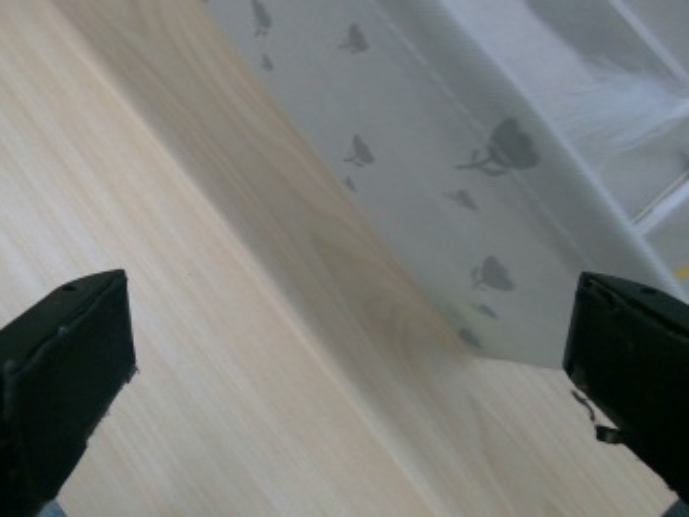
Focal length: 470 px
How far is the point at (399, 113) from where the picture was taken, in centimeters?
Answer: Approx. 20.6 cm.
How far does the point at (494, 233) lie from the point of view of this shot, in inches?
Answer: Approx. 8.1 in.
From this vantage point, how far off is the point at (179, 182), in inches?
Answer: Approx. 12.9 in.
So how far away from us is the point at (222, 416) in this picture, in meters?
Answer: Approx. 0.308 m.
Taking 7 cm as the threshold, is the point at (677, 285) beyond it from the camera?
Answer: Yep.
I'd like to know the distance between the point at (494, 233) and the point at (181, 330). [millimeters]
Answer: Approx. 214 mm.
